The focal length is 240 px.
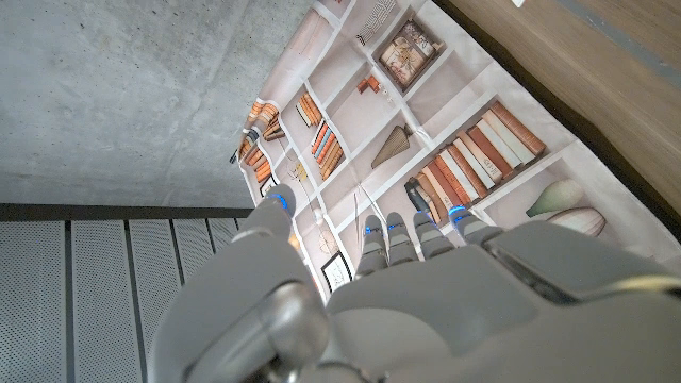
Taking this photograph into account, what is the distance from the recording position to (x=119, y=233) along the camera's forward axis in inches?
46.46

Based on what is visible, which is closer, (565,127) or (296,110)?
(565,127)

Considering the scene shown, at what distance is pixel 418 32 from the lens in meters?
0.598

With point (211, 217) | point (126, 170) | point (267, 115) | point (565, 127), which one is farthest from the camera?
point (211, 217)

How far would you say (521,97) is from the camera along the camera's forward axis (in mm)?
455

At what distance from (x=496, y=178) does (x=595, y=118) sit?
0.156 metres

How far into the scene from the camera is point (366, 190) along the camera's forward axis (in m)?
0.661

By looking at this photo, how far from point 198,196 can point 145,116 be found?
59.3 cm

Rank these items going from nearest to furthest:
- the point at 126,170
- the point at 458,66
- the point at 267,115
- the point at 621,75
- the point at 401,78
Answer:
the point at 621,75
the point at 458,66
the point at 401,78
the point at 267,115
the point at 126,170

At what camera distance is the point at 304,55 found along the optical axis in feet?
2.669

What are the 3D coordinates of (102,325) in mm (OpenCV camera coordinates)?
(-985, 461, 972)

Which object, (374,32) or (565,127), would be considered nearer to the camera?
(565,127)

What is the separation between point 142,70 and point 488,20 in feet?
3.490

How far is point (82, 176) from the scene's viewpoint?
1024 millimetres

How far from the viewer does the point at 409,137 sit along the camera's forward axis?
0.589 metres

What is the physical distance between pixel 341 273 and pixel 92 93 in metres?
1.022

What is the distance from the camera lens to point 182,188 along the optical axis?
1.360 metres

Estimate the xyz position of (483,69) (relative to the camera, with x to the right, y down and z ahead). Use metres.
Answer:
(0.297, -0.257, 0.493)

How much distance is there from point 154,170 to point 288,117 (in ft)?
2.688

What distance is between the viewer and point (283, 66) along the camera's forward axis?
842mm

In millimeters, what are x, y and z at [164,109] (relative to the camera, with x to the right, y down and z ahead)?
(-728, -357, 968)

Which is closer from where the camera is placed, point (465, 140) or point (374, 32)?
point (465, 140)

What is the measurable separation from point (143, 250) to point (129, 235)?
9.6cm
